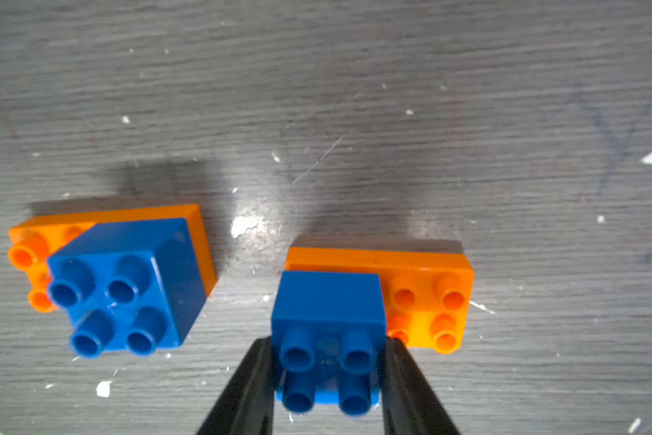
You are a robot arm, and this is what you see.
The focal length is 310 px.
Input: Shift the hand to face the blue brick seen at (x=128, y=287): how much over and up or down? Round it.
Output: left 6 cm, up 2 cm
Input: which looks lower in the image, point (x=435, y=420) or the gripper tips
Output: point (x=435, y=420)
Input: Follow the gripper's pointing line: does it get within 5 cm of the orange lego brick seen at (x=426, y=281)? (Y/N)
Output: Y
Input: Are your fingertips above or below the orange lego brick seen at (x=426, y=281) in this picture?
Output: below
